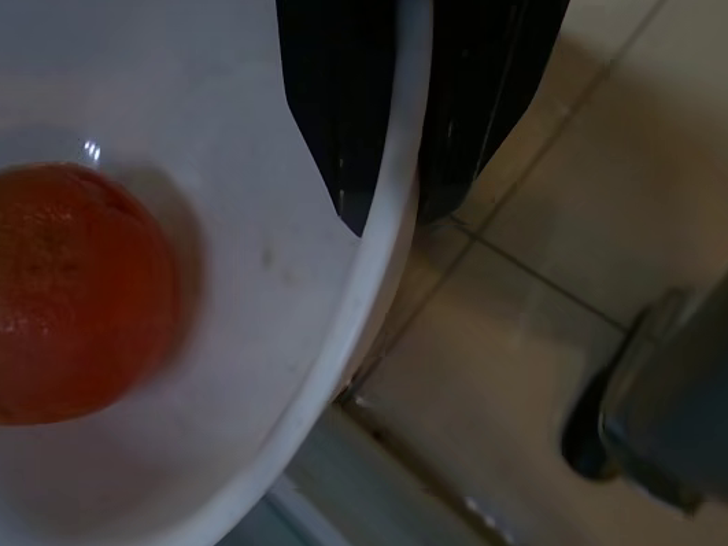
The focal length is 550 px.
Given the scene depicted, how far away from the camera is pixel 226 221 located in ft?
0.467

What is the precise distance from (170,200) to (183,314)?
34 mm

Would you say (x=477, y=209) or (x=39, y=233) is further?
(x=477, y=209)

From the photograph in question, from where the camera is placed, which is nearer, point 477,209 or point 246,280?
point 246,280

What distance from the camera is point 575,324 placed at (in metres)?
0.610

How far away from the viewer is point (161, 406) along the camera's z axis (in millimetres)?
138

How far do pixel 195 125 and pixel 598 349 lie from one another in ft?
1.811

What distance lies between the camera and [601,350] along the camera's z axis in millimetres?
596

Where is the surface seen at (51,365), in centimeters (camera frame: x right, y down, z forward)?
(-7.2, 2.1, 12.0)

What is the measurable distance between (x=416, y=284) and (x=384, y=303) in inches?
23.22

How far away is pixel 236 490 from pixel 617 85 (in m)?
0.725

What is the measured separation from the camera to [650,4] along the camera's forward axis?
2.276ft

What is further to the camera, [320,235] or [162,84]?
[162,84]

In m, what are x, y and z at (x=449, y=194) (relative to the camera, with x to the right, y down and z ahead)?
(0.012, -0.011, 0.080)

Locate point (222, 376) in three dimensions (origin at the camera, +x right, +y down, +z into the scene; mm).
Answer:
(-35, 26, 132)

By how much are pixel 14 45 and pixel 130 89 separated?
0.044 m

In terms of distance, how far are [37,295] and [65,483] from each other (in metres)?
0.050

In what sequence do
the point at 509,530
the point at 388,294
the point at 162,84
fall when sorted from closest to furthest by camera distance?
the point at 388,294
the point at 162,84
the point at 509,530

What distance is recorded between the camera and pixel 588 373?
0.593m

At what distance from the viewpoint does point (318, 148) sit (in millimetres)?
77

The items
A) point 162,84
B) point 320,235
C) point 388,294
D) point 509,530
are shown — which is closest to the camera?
point 388,294

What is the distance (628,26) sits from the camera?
2.275 ft

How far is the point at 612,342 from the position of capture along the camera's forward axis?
596 millimetres
